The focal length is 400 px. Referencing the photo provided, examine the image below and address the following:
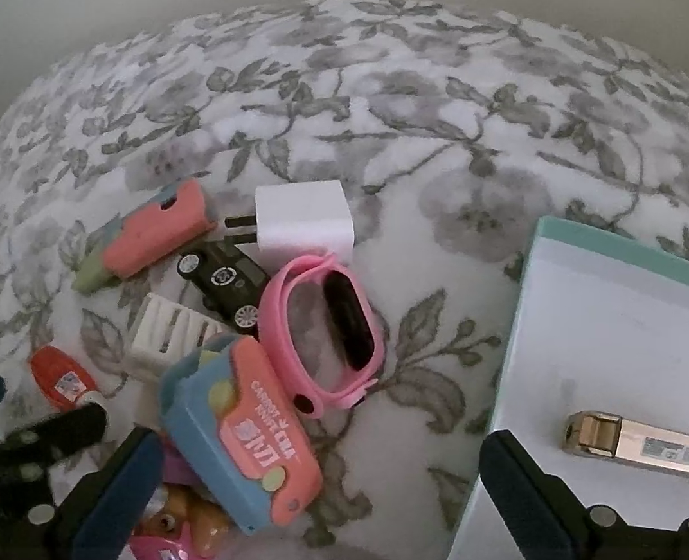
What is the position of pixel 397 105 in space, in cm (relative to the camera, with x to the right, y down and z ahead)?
(3.6, -11.5, 24.0)

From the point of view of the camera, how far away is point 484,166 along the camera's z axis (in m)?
0.195

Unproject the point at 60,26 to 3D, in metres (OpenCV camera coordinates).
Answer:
(-0.507, -0.492, 0.478)

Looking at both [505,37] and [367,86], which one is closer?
[367,86]

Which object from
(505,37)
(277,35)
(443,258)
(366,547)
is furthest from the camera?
(277,35)

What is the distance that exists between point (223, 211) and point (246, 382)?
0.133m

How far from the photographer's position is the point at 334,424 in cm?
15.4

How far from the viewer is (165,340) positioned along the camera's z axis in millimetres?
130

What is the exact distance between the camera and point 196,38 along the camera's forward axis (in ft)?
1.233

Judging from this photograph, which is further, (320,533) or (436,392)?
(436,392)

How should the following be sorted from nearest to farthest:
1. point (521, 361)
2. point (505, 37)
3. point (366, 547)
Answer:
point (366, 547)
point (521, 361)
point (505, 37)

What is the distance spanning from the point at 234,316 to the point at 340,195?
76 mm

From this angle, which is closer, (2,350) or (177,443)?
(177,443)

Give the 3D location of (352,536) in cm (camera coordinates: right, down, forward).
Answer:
(0.5, 9.9, 13.1)

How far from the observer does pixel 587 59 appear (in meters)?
0.260

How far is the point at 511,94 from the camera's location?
0.785ft

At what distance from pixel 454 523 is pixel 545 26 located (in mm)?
411

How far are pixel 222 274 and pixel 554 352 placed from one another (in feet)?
0.484

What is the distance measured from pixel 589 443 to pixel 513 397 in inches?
1.53

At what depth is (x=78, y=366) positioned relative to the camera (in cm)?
17.3

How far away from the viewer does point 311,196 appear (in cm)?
18.1

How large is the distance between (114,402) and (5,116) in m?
0.665

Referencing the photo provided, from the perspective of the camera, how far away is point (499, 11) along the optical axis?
1.026ft
